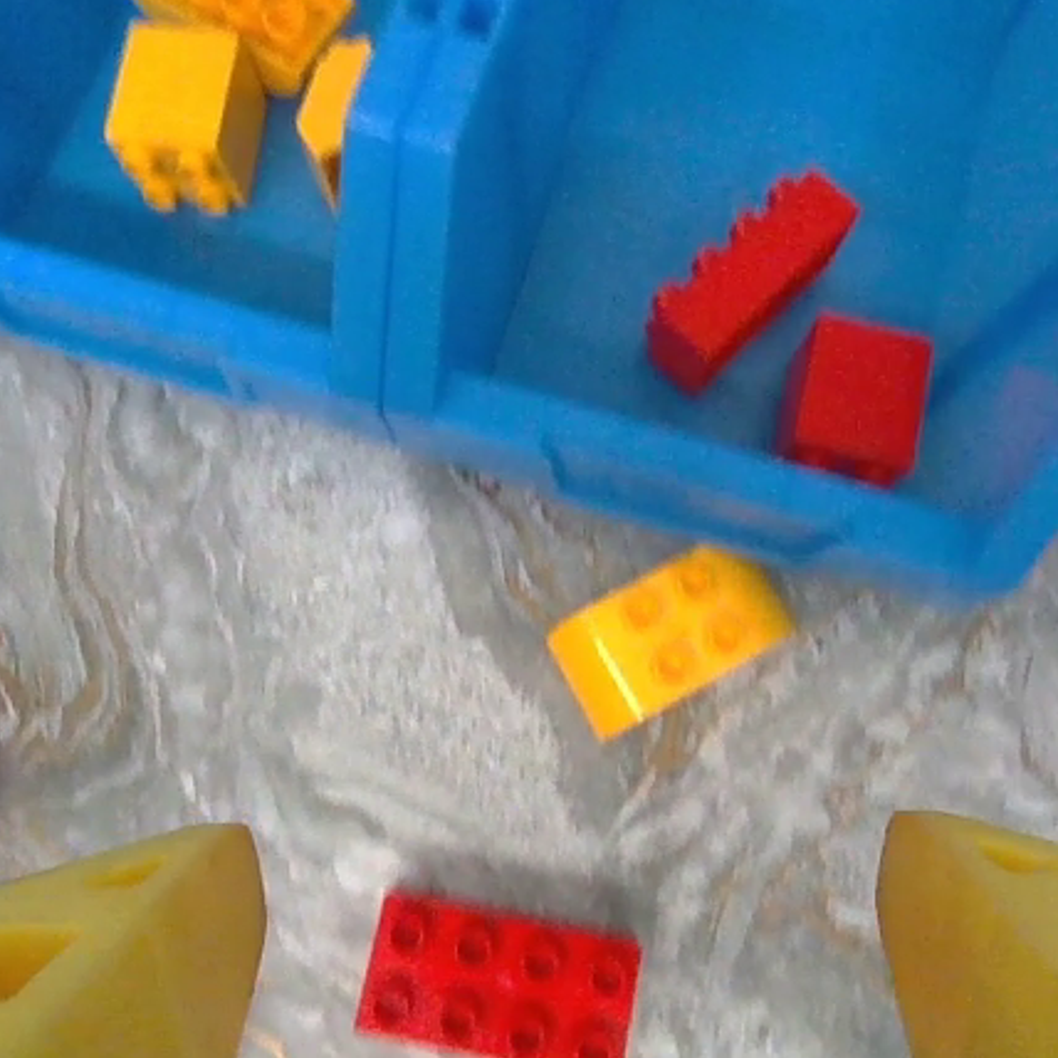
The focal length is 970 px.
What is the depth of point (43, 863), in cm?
24.9
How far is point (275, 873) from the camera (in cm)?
25.0
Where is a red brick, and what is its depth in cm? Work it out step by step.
Pixel: (500, 985)
Edges: (369, 958), (632, 1015)
Apparent span = √((632 − 369)² + (1015 − 958)²) = 269 px
Physical span ≈ 6.4 cm
Depth = focal length × physical span / apparent span = 970 × 6.4 / 269 = 23.1 cm
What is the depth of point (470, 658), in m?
0.266
